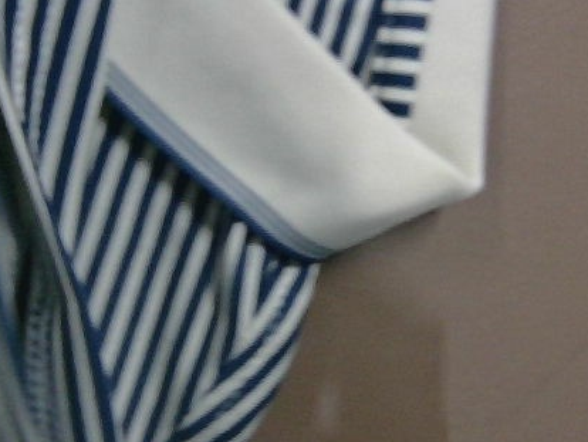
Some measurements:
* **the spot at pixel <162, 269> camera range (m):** 0.150
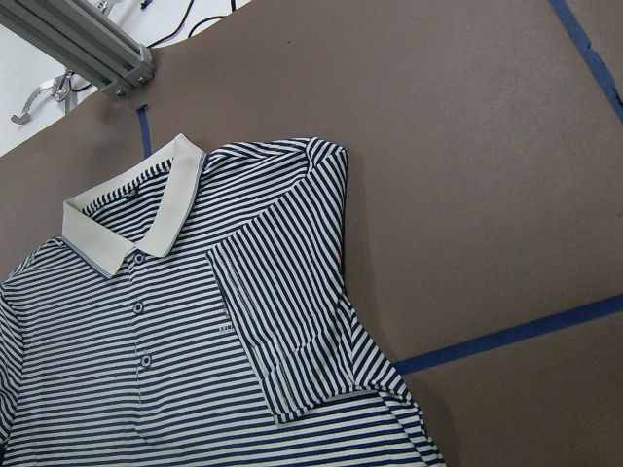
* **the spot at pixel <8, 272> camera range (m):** 0.536
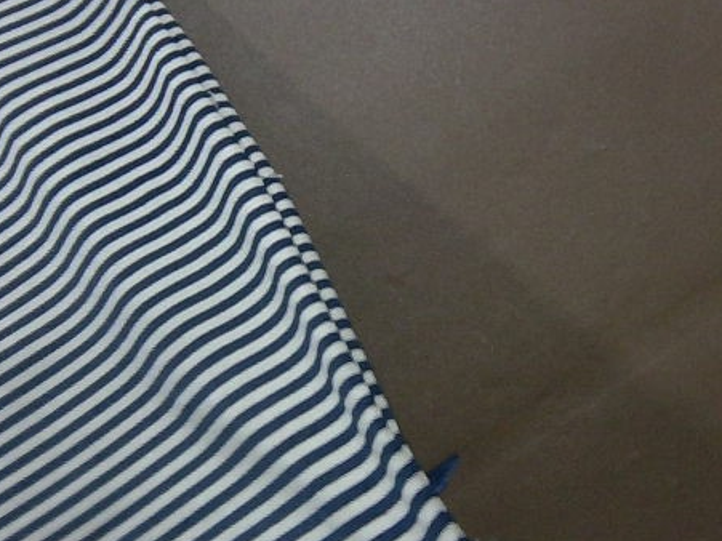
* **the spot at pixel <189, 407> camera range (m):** 0.205
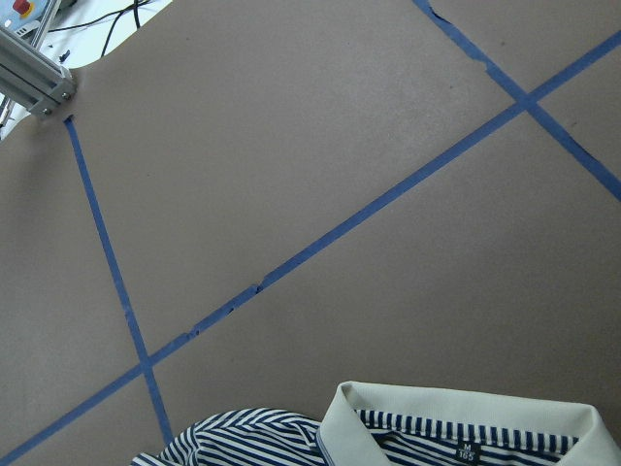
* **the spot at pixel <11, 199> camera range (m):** 0.560
